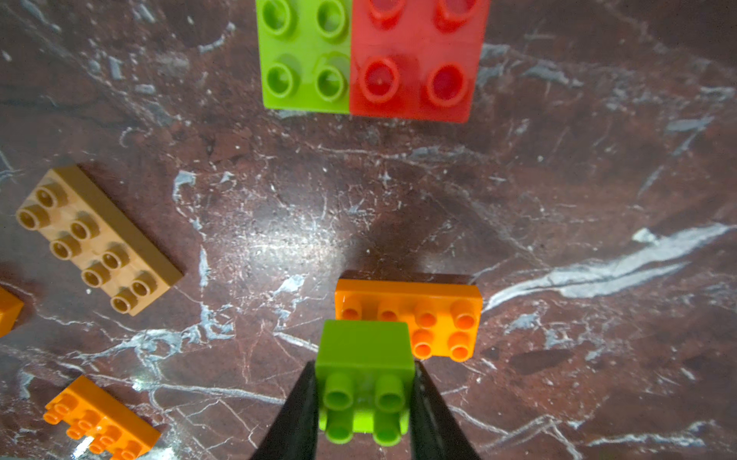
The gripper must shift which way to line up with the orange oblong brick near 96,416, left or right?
left

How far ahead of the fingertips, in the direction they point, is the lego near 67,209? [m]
0.039 meters

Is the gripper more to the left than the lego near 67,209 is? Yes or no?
no

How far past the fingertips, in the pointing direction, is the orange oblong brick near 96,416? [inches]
1.3 inches

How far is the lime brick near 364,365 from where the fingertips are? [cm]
1.5 centimeters

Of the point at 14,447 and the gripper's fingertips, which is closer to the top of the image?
the gripper's fingertips

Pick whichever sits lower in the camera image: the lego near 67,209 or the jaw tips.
the jaw tips

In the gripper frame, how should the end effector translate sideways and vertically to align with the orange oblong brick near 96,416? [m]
left 0.170 meters, down 0.087 meters

